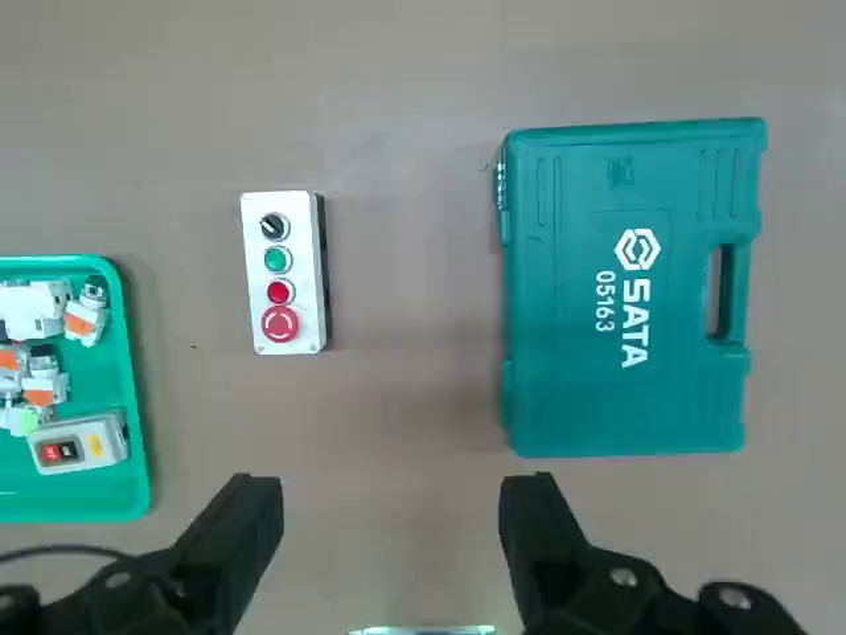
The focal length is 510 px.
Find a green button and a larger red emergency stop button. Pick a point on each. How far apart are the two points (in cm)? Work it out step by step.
Green button: pixel (274, 257), depth ≈ 51.9 cm
Larger red emergency stop button: pixel (280, 324), depth ≈ 52.7 cm
Gap across the image ≈ 6.9 cm
Depth gap = 52.7 − 51.9 = 0.8 cm
Distance = √(gap across the image² + depth gap²) = √(6.9² + 0.8²) = 6.9 cm
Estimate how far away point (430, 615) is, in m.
0.678
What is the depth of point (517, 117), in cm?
55.6
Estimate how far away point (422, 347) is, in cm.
60.9
